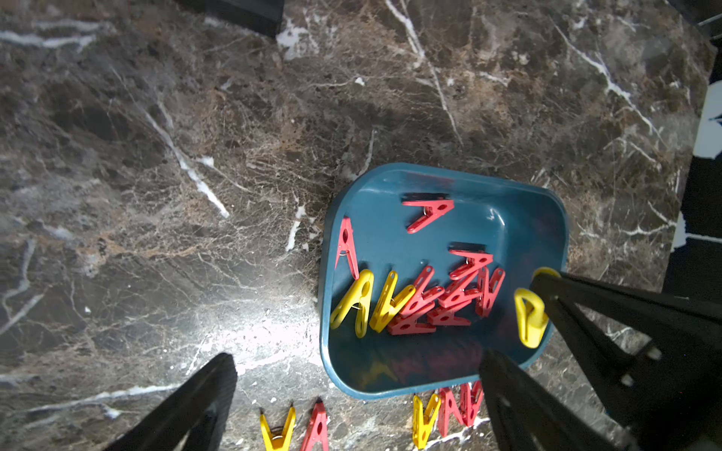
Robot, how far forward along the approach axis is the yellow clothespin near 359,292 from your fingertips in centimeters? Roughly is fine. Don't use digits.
Twelve centimetres.

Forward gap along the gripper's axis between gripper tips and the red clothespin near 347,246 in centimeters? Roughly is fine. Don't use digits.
Thirteen centimetres.

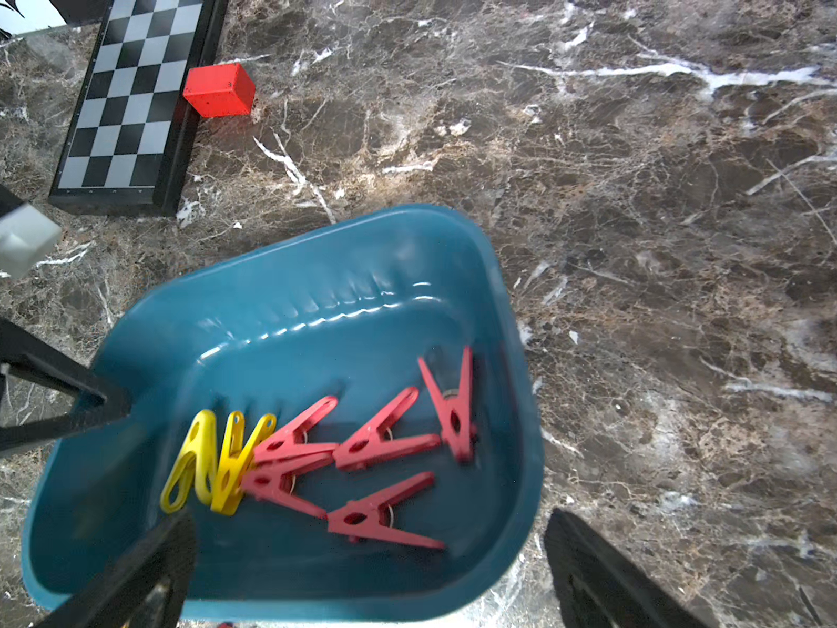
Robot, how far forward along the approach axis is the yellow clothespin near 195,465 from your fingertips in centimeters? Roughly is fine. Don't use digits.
Ten centimetres.

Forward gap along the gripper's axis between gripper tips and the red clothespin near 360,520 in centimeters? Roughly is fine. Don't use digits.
Seven centimetres.

